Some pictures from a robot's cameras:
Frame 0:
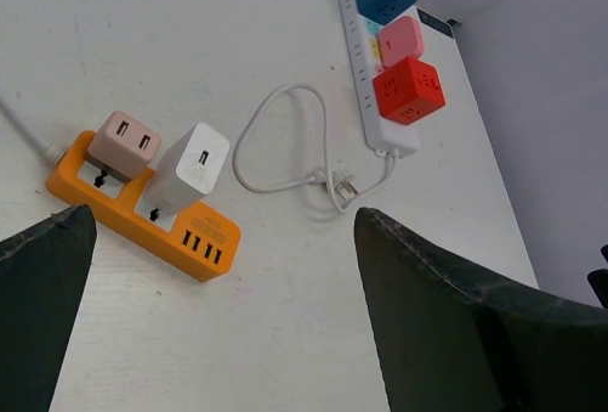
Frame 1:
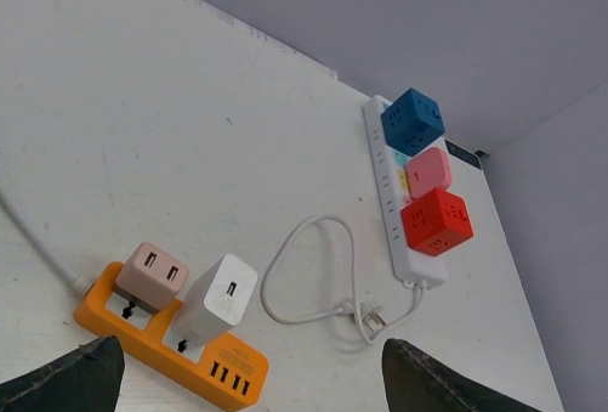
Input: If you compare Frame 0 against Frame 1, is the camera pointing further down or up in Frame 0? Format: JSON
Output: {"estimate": "down"}
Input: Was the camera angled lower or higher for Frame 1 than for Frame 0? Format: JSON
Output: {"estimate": "higher"}
